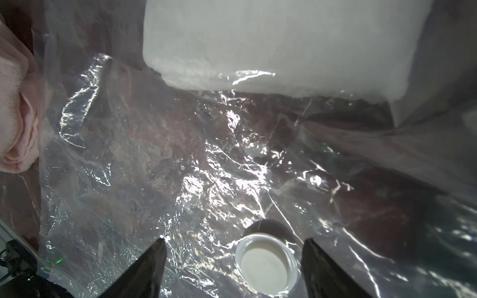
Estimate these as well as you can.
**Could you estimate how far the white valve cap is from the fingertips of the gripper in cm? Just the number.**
8.7

